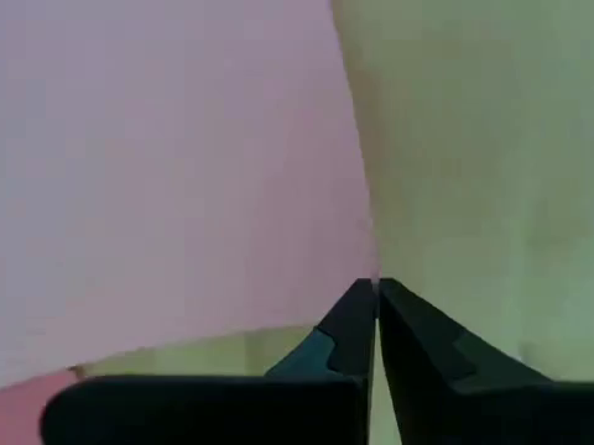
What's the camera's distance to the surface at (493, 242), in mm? 166 mm
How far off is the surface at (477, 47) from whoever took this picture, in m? 0.147 m
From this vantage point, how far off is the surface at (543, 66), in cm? 14.5 cm
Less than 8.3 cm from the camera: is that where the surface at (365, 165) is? nope
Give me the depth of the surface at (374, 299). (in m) 0.089 m
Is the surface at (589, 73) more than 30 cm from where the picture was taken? nope
